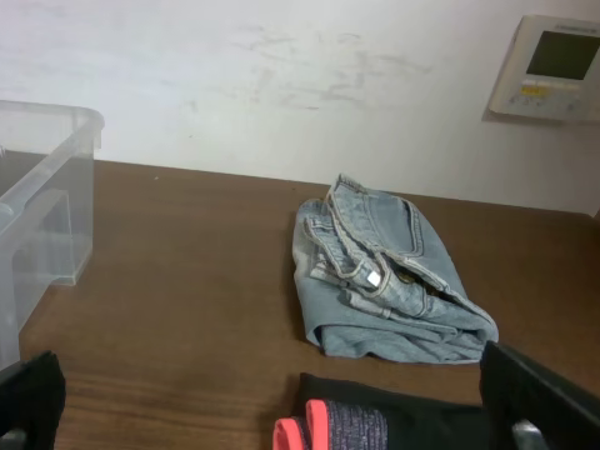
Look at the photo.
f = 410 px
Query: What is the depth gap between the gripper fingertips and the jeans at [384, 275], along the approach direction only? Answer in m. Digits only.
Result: 0.234
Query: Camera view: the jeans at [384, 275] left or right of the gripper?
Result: right
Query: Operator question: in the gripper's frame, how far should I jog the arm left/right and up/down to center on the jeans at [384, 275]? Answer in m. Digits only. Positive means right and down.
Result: (0.112, 0.119)
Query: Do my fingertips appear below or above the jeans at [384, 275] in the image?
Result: below
